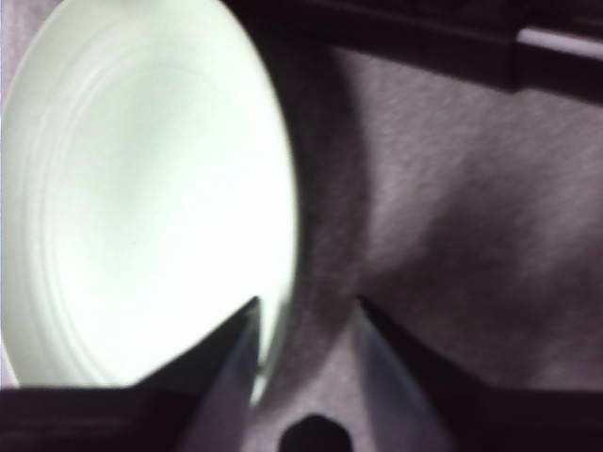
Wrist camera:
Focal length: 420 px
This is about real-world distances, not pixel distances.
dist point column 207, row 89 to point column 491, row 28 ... 4 inches.
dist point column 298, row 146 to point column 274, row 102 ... 1 inch.
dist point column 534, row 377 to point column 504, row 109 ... 3 inches.
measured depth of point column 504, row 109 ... 5 inches.
